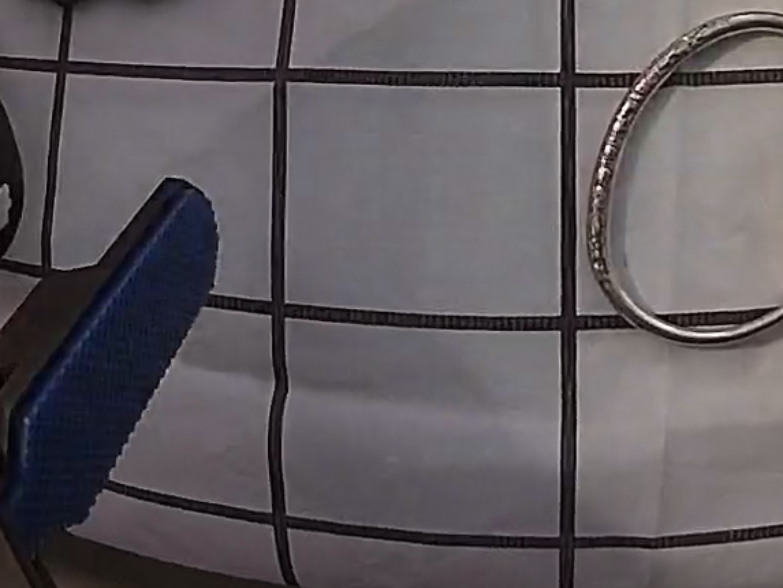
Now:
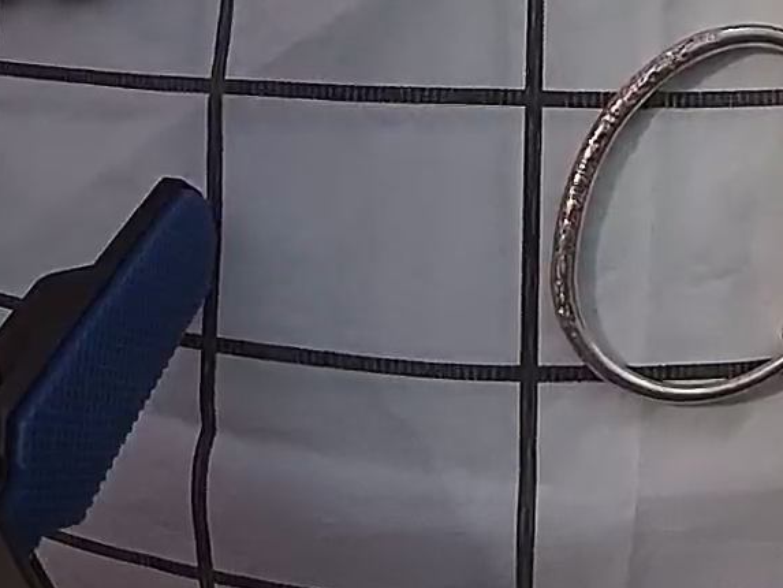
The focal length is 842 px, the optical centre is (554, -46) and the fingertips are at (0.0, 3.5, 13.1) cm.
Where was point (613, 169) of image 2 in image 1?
[638, 140]
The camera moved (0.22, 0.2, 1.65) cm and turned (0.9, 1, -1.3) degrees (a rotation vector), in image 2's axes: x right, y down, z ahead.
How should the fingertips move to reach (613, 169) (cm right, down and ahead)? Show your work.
Same point in image 1: (638, 140)
Lens distortion: small
With the camera's turn undone = (638, 140) rotated by (-0.9, -1, 1.3) degrees = (619, 155)
Parallax in y = 155 - 169 = -14 px
Pixels from centre = 155 - (-46) = 201 px
Depth = (focal length * move down - pixels from centre * move ahead) / parallax = (842 * 0.2 - 201 * 1.65) / (-14) = (168.4 - 331.65) / (-14) = -163.25 / (-14) = 11.7 cm
Right of the camera = (x - centre x) * depth / focal length = (613 - 554) * 11.7 / 842 = 0.8 cm
Down from the camera = (y - centre y) * depth / focal length = (169 - (-46)) * 11.7 / 842 = 3.0 cm
Offset = (right, down, depth) - fingertips = (0.8, 3.0, 11.7) - (0.0, 3.5, 13.1) = (0.8, -0.5, -1.4) cm
Between the fingers? yes
